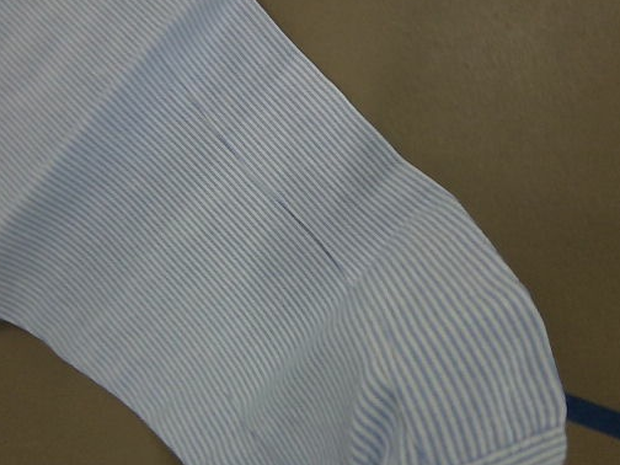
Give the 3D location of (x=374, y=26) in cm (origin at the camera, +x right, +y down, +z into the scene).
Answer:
(3.0, -9.6, 26.6)

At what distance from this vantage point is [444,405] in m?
0.162

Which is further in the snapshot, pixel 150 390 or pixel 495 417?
pixel 150 390

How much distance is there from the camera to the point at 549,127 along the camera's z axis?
249 millimetres

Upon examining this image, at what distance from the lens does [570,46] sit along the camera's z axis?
0.253 meters

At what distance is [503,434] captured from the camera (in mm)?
158

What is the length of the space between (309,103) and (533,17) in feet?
0.357

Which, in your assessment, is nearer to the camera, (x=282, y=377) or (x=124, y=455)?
(x=282, y=377)

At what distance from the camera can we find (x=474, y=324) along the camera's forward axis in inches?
6.81

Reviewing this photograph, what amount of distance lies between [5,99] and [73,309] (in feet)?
0.359

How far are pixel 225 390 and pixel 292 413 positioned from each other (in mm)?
37

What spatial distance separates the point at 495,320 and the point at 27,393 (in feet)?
0.724

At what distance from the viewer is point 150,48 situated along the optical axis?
0.271 meters

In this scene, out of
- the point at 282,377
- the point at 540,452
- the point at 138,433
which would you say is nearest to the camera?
the point at 540,452

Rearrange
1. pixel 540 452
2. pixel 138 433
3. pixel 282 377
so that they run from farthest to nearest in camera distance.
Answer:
1. pixel 138 433
2. pixel 282 377
3. pixel 540 452

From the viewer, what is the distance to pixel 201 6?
0.892 ft

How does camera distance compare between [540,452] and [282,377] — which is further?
[282,377]

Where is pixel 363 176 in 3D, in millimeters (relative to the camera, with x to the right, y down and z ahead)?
(24, -25, 249)

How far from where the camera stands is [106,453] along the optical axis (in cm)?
25.9

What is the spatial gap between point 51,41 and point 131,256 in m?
0.116

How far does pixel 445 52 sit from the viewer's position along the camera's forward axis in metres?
0.260

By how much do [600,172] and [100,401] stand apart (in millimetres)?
246

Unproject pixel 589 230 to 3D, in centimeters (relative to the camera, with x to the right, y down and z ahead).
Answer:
(12.0, -0.1, 24.1)
